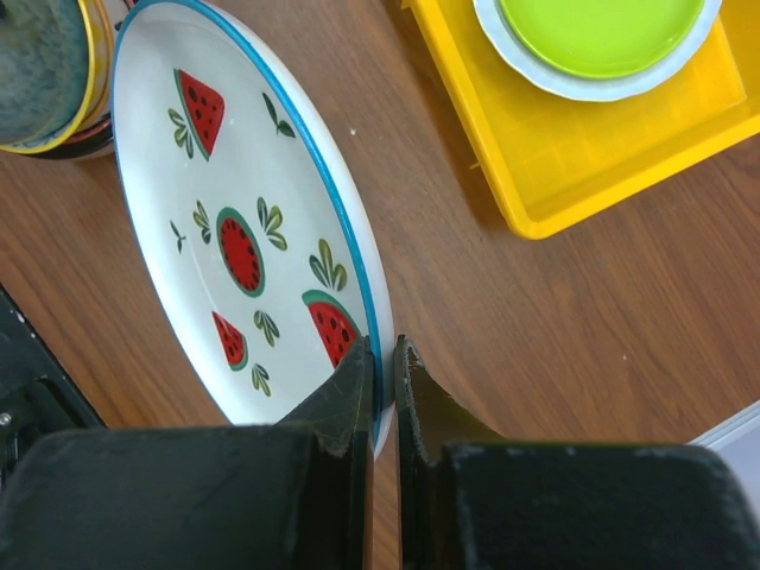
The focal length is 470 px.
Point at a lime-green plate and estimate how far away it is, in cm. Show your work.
Location: (589, 38)
Edges: (520, 39), (683, 39)
Span in pixels = 683 - 520 = 163 px
True span: about 11.4 cm
Distance from the camera = focal length * true span / span in pixels = 470 * 11.4 / 163 = 32.9 cm
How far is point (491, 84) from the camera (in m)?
0.350
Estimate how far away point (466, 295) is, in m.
0.374
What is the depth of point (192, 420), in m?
0.370
